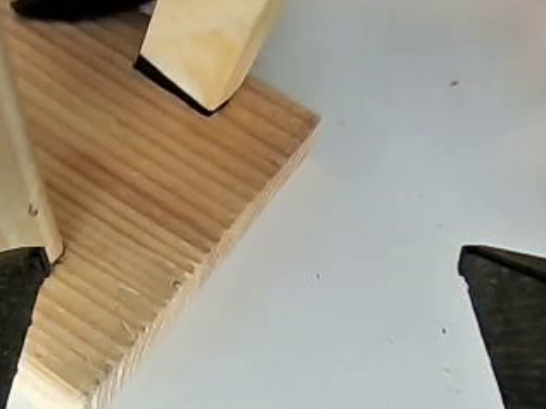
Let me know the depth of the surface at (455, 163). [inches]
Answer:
10.2 inches
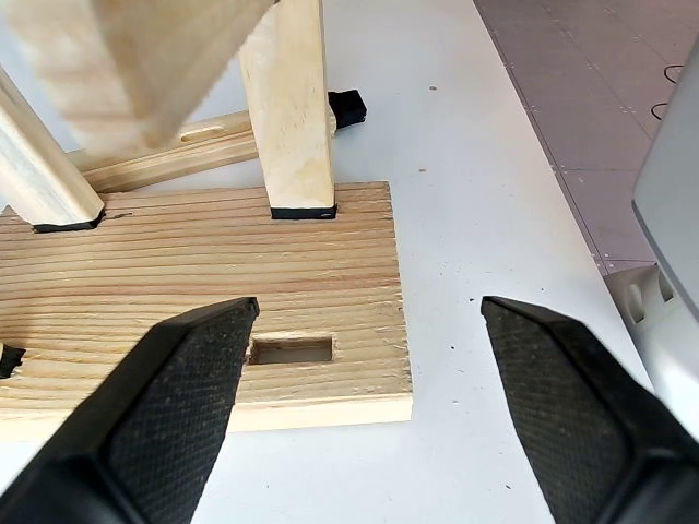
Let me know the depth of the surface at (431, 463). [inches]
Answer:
5.7 inches
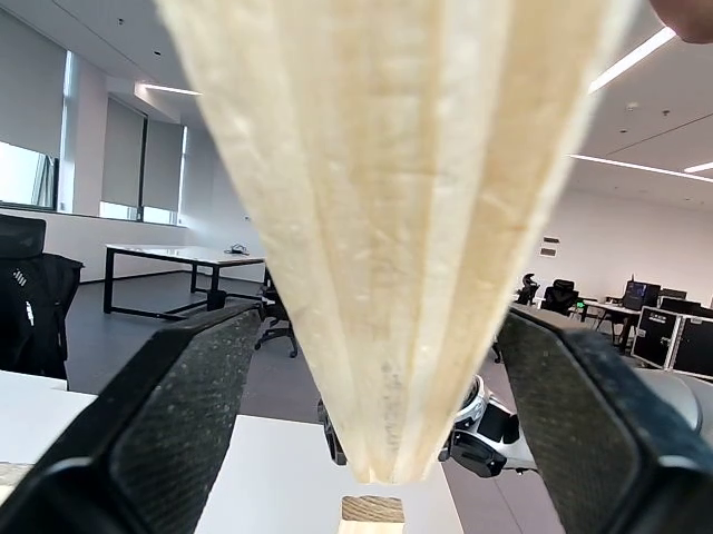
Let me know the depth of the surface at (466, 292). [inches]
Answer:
2.4 inches
